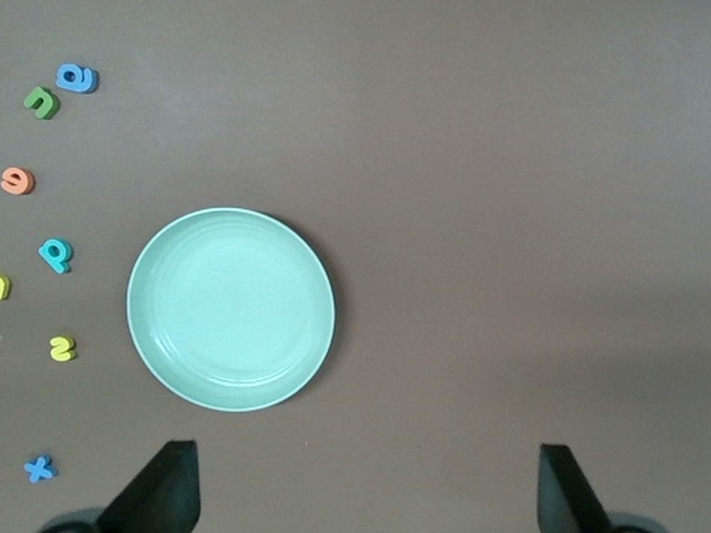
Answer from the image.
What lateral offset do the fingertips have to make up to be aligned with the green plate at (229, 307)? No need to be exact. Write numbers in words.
left: seven inches
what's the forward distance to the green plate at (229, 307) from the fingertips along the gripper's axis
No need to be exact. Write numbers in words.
sixteen inches
